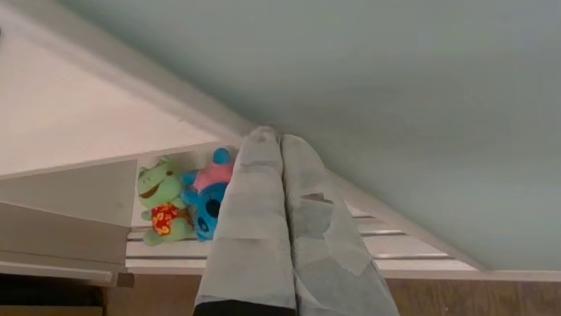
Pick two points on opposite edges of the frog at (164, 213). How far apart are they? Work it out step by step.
Real size ≈ 16.7 cm
Opposite edges: (154, 166), (170, 241)
Apparent size = √((170 - 154)² + (241 - 166)²) = 77 px
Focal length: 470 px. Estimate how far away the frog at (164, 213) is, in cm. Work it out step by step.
Depth = focal length · real size / apparent size = 470 · 16.7 / 77 = 101.9 cm
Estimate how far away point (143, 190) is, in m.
1.041
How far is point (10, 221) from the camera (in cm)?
89.3
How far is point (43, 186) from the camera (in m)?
0.942
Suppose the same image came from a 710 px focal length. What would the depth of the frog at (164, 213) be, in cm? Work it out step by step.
Depth = focal length · real size / apparent size = 710 · 16.7 / 77 = 154.0 cm
